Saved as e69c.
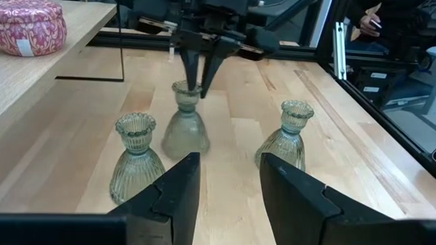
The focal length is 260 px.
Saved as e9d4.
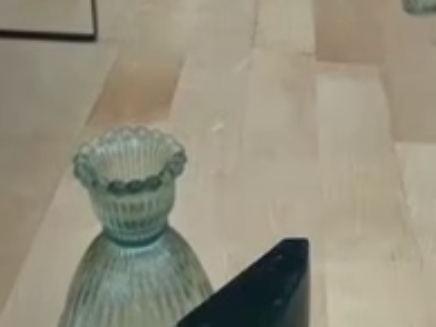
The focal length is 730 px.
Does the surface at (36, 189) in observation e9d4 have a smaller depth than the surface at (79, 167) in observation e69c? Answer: no
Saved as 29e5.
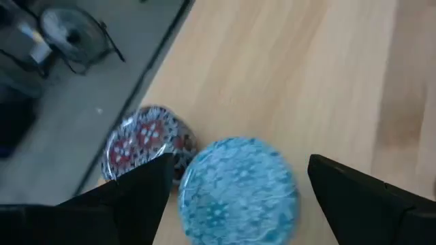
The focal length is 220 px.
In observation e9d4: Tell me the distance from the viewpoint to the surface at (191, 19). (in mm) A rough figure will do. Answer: approx. 583 mm
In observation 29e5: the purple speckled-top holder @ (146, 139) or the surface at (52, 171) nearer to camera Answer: the purple speckled-top holder @ (146, 139)
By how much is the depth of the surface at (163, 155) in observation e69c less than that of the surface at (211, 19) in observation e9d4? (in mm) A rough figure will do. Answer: 226 mm
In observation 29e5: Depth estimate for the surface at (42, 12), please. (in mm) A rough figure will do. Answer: approx. 1758 mm
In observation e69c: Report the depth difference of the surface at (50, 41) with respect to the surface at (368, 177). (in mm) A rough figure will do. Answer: approx. -145 mm
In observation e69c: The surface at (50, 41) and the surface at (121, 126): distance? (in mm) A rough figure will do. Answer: approx. 100 mm
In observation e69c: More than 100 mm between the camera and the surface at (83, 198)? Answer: yes
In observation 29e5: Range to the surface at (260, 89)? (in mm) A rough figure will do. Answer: approx. 179 mm
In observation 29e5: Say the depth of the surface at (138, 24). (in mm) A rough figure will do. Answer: approx. 2178 mm
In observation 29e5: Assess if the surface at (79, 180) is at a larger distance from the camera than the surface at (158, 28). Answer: no
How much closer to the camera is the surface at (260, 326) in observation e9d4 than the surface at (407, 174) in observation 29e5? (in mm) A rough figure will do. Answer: 165 mm
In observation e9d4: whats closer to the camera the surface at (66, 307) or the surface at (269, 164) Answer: the surface at (66, 307)
